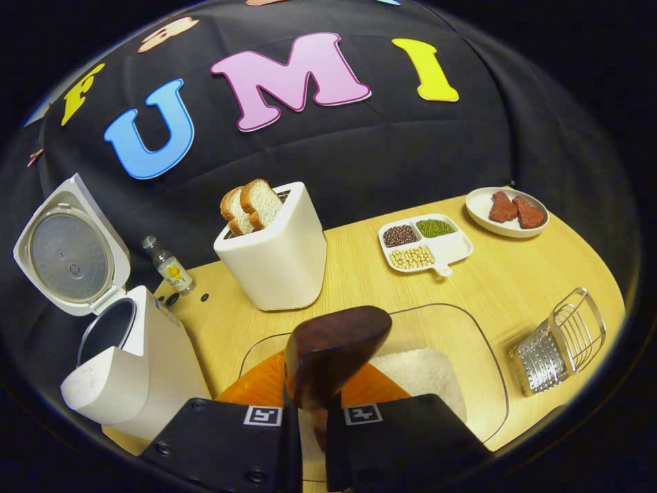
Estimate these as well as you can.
For this image, determine the depth of pixel (239, 99). (Unit: inches)

15.8 inches

From where this photo was taken, how far away is pixel (393, 276)? (Unit: inches)

13.6 inches

How far are pixel (393, 276) and pixel (370, 168) from each other? (Unit: inches)

14.4 inches

Which has more distance from the camera: pixel (224, 133) or pixel (370, 168)?

pixel (370, 168)

